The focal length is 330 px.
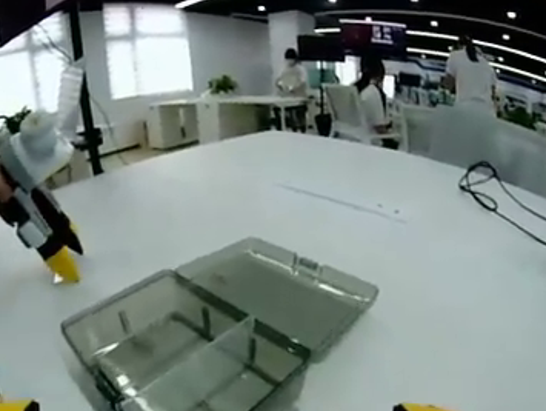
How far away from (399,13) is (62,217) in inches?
241.91

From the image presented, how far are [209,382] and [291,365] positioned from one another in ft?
0.208

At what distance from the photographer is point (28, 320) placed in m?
0.261

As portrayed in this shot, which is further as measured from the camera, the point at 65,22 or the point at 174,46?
the point at 174,46

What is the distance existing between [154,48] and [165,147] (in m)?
1.828

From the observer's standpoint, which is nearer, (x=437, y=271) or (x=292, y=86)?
(x=437, y=271)

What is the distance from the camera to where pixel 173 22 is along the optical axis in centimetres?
492.9

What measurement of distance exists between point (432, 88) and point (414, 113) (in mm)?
4603

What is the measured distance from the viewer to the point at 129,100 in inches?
184.31

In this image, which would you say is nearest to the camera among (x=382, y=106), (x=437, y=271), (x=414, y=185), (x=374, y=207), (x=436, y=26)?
(x=437, y=271)

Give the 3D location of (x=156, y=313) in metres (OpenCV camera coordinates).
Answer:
(-0.108, 0.100, 0.278)

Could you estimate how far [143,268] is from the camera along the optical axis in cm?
36.9

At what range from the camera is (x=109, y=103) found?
14.610 feet

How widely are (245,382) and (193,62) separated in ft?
19.571

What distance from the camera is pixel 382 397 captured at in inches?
8.14

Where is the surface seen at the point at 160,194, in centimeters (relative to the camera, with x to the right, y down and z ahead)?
(-22.1, -2.5, 62.2)

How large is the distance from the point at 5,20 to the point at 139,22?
4.626 m

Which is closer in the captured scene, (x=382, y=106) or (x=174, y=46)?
(x=382, y=106)

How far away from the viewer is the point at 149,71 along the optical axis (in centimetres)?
483.6

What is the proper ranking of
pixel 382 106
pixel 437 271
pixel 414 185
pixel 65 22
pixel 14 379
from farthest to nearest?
1. pixel 65 22
2. pixel 382 106
3. pixel 414 185
4. pixel 437 271
5. pixel 14 379

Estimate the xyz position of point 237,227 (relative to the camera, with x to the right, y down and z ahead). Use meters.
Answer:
(-0.052, 0.032, 0.481)

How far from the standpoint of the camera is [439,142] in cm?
102.6

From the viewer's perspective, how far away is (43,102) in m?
3.673
